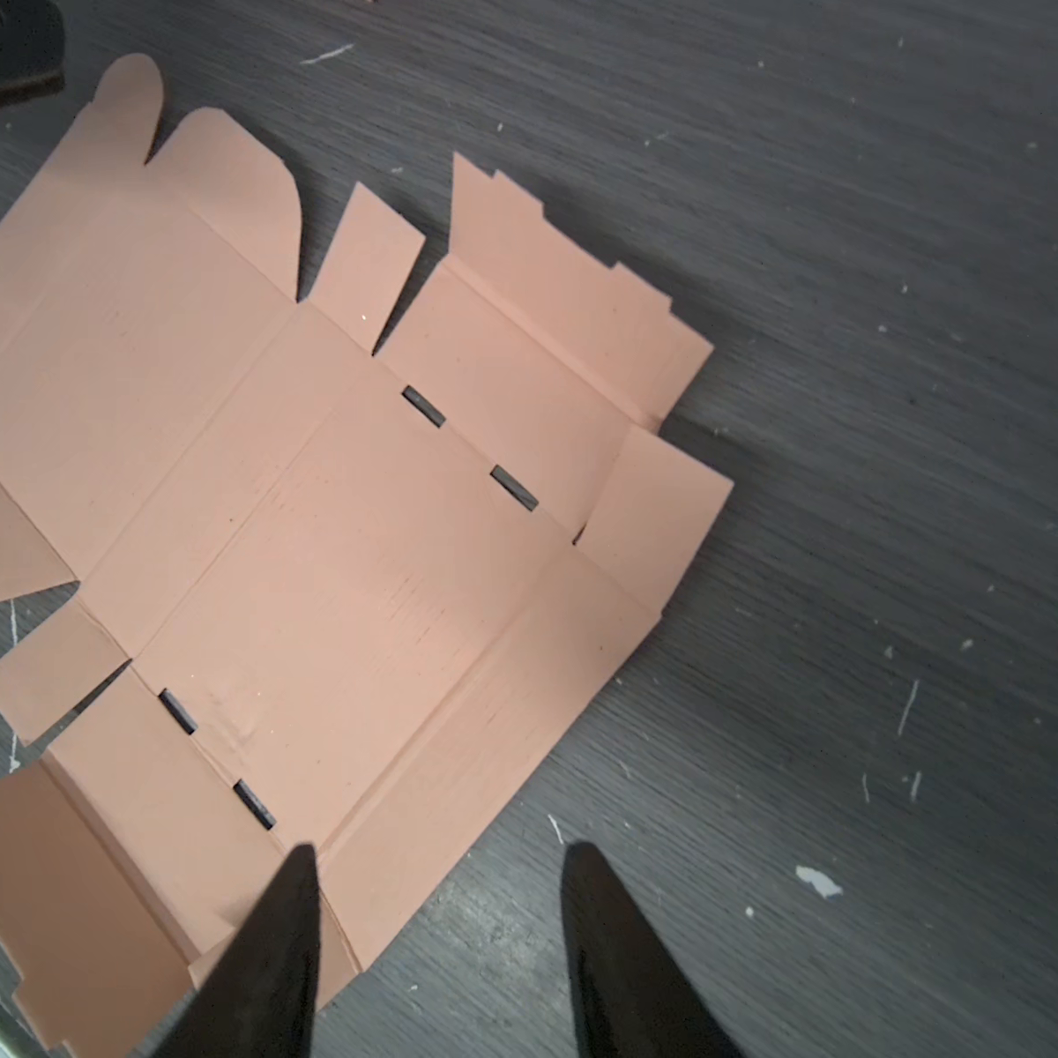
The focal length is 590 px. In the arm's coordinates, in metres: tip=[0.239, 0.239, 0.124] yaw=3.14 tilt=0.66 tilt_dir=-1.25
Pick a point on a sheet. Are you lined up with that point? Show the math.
Sheet: pixel (296, 512)
Where the gripper would land if it went straight down: (517, 747)
Offset right in the image ~ -0.082 m
Offset up in the image ~ 0.079 m
Image right, in the arm's axes = (cos(yaw), sin(yaw)) = (cos(3.14), sin(3.14)) = (-1.000, 0.002)
Image up, in the arm's axes = (-sin(yaw), cos(yaw)) = (-0.002, -1.000)
Move = offset right * image right + offset up * image up = -0.082 * (-1.000, 0.002) + 0.079 * (-0.002, -1.000) = (0.082, -0.079) m
Goal = tip + move = (0.239, 0.239) + (0.082, -0.079) = (0.321, 0.160) m
Length of the move = sqrt(0.082**2 + (-0.079)**2) = 0.114 m
Lined up (within 0.02 m)? 0.114 >= 0.02, so no
